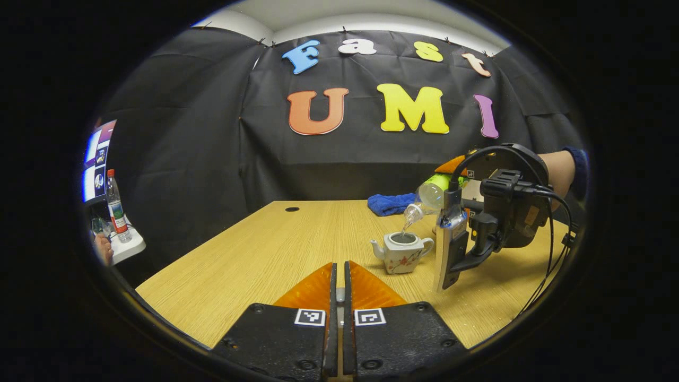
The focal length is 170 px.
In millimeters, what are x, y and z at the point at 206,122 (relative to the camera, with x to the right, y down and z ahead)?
(-553, -330, 471)

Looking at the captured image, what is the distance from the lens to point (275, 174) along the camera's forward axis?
0.717 metres

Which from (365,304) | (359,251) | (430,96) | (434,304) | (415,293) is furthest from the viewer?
(430,96)

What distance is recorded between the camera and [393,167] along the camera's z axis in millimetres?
647

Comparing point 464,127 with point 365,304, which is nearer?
point 365,304

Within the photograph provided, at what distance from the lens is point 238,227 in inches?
15.51

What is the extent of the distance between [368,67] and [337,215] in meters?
0.808

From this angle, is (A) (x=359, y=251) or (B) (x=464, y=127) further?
(B) (x=464, y=127)

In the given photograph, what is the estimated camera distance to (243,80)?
1.933 feet

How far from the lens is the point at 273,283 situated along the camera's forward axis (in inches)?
7.57

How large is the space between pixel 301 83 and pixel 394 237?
866 mm

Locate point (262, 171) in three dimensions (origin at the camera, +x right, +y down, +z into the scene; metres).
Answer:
(-0.358, -0.112, 0.723)

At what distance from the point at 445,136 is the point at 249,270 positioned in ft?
2.772

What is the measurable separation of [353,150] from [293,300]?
645mm

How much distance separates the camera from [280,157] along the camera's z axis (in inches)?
27.10

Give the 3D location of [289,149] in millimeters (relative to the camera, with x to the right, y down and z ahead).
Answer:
(-216, -211, 683)

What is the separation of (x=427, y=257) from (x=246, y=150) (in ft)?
2.685

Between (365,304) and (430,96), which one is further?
(430,96)

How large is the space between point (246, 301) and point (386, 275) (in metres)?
0.200

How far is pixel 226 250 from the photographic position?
269 mm

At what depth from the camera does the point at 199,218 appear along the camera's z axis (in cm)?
48.2

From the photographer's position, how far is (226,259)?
9.22 inches

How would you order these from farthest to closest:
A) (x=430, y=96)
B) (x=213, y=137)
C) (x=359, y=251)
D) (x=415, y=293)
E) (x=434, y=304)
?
(x=430, y=96)
(x=213, y=137)
(x=359, y=251)
(x=415, y=293)
(x=434, y=304)
